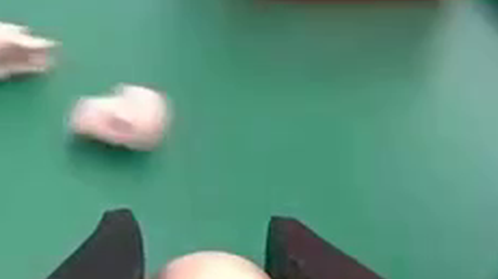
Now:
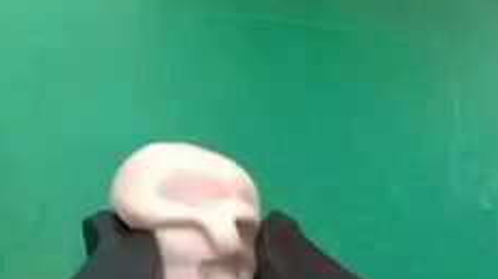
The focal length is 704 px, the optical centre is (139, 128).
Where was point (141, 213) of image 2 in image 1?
[115, 112]
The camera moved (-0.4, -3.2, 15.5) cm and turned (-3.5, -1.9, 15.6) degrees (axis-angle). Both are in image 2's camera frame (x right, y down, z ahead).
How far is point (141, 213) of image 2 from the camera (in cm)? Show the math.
In image 1: (115, 112)
Lens distortion: small
Corrected for the turn = (115, 112) rotated by (3.5, 1.9, -15.6) degrees = (129, 73)
Disparity in y = 73 - 213 = -140 px
Pixels from centre = 73 - 128 = -55 px
Depth = (focal length * move down - pixels from centre * move ahead) / disparity = (704 * (-3.2) - (-55) * 15.5) / (-140) = (-2252.8 - (-852.5)) / (-140) = -1400.3 / (-140) = 10.0 cm
